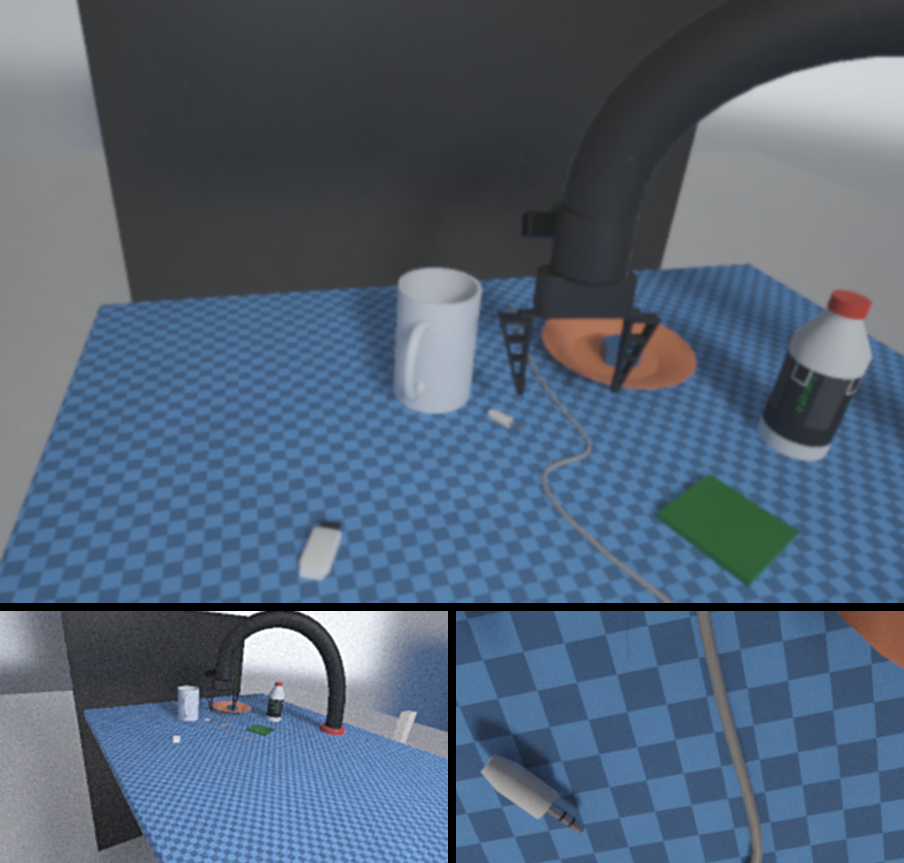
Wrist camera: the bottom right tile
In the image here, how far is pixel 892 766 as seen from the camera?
0.553 ft

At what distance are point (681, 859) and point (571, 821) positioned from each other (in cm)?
4.1

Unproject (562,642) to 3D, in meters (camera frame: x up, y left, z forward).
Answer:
(0.027, 0.033, 0.152)

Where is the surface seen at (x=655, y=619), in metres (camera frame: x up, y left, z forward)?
(0.033, 0.007, 0.149)

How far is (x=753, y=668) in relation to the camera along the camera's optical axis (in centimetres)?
15.5

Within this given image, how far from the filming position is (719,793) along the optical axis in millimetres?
173

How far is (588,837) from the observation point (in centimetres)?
18.1

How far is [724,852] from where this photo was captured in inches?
7.23

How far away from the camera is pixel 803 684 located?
0.157 meters

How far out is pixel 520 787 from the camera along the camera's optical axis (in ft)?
0.530

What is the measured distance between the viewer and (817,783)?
17.1cm

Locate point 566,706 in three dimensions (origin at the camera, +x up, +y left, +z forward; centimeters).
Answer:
(0.9, 3.4, 16.0)

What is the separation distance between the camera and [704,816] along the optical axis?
0.177 m
